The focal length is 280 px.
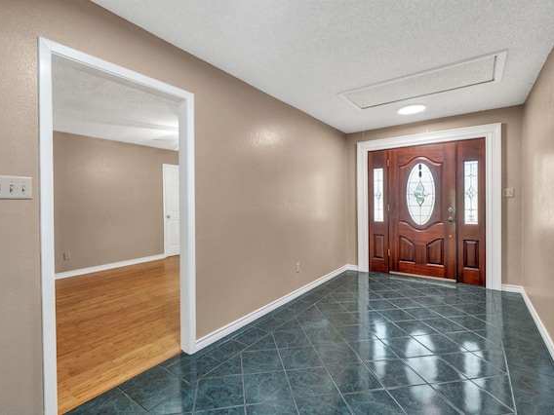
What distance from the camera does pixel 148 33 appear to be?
1950 mm

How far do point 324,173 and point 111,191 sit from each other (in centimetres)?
398

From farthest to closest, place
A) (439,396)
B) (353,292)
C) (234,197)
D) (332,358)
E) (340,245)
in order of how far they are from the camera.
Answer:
(340,245) > (353,292) > (234,197) > (332,358) > (439,396)

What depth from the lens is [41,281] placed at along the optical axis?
1446mm

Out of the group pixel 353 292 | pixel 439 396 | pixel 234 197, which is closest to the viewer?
pixel 439 396

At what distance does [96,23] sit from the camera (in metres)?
1.68

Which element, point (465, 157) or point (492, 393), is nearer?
point (492, 393)

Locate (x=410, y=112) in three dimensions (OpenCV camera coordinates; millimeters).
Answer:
(1787, -1276, 3718)

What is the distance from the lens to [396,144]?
4.36 metres

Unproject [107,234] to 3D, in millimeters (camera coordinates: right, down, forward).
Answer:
(-3172, 504, 5154)

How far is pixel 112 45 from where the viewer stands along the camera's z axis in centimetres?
176

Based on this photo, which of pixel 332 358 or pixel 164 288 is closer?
pixel 332 358

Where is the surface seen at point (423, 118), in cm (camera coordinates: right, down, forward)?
(214, -130, 403)

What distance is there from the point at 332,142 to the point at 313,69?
2.03 meters

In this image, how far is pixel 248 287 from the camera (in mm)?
2795

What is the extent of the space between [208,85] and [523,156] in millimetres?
3798

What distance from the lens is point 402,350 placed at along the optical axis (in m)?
2.24

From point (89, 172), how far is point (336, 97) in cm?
440

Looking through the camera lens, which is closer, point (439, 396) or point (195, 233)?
point (439, 396)

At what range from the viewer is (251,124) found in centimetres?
282

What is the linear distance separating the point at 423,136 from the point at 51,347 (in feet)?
15.4

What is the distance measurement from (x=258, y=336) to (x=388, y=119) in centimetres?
341

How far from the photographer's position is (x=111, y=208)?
522 centimetres
